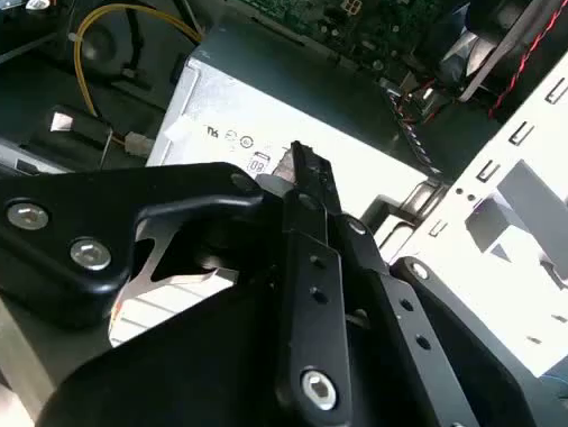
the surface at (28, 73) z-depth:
30.1 centimetres.
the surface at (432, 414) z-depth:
7.0 centimetres.
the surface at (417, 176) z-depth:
22.7 centimetres.
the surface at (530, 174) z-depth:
36.2 centimetres.
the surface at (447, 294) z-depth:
11.5 centimetres.
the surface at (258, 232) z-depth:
11.6 centimetres.
